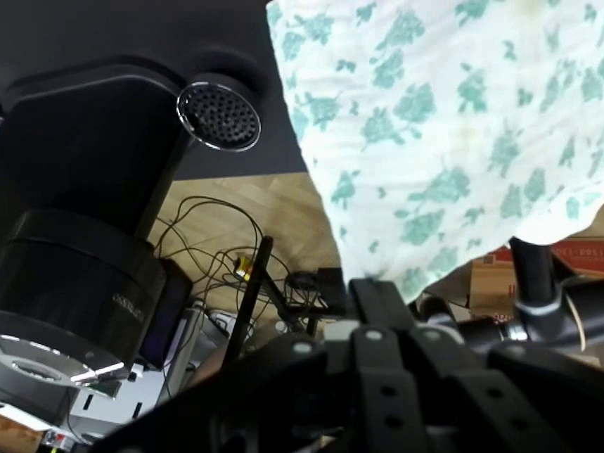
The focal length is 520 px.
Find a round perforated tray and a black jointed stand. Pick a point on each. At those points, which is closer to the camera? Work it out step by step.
Round perforated tray: pixel (221, 117), depth ≈ 53.5 cm
Black jointed stand: pixel (599, 309), depth ≈ 30.2 cm
Compare the depths: 30.2 < 53.5
Answer: black jointed stand
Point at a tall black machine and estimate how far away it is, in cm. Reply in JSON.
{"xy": [67, 231], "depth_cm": 41.2}
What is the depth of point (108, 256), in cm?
41.5
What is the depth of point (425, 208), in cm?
16.5
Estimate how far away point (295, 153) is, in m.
0.599
